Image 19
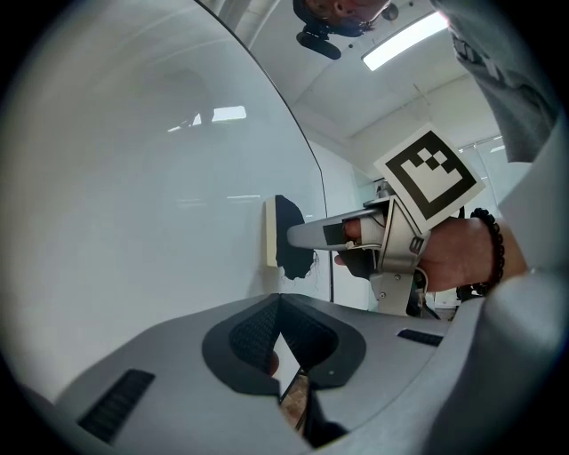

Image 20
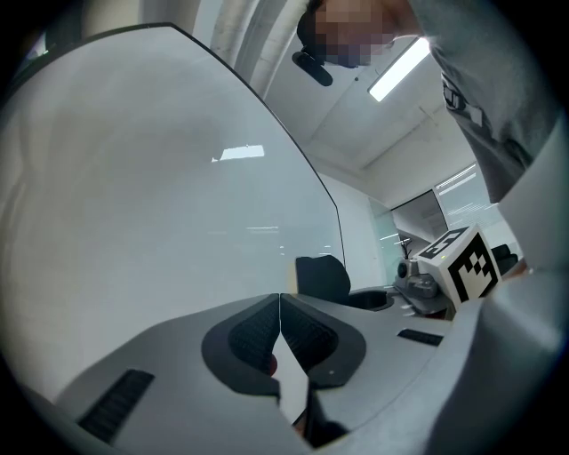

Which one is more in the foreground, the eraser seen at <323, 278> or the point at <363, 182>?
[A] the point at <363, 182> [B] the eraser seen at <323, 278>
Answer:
[B]
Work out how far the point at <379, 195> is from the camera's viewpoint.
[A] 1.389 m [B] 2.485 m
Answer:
[B]
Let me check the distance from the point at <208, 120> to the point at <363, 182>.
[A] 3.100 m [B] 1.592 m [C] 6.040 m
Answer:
[A]
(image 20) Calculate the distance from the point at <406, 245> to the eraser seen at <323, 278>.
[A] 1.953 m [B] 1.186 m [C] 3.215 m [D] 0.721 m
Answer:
[C]
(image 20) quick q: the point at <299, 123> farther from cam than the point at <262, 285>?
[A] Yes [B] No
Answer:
[A]
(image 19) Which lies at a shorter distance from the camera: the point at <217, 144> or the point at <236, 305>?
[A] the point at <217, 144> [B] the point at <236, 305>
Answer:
[B]
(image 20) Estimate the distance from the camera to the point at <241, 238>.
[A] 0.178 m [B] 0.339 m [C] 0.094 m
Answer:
[A]
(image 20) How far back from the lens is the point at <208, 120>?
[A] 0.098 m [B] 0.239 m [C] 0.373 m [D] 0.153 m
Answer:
[D]
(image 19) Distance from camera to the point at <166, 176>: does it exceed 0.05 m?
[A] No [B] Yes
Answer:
[B]
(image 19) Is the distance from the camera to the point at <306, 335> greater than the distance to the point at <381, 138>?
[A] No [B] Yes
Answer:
[A]
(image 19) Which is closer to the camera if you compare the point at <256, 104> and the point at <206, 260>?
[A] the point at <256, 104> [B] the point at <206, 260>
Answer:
[B]
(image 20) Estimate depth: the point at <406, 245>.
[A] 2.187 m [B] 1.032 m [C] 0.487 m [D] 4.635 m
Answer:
[A]
